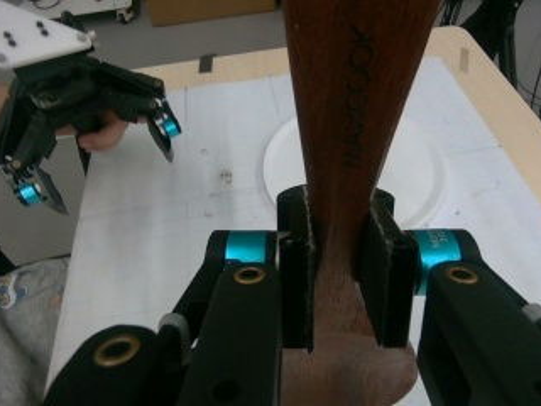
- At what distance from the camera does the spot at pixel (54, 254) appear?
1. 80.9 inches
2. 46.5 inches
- 2. 46.5 inches
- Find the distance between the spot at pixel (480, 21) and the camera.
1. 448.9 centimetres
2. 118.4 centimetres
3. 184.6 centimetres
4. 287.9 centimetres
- 2. 118.4 centimetres
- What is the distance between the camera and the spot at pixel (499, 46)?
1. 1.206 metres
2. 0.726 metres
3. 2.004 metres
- 1. 1.206 metres
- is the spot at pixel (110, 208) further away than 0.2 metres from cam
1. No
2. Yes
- 2. Yes
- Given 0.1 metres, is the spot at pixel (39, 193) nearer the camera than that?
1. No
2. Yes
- 1. No
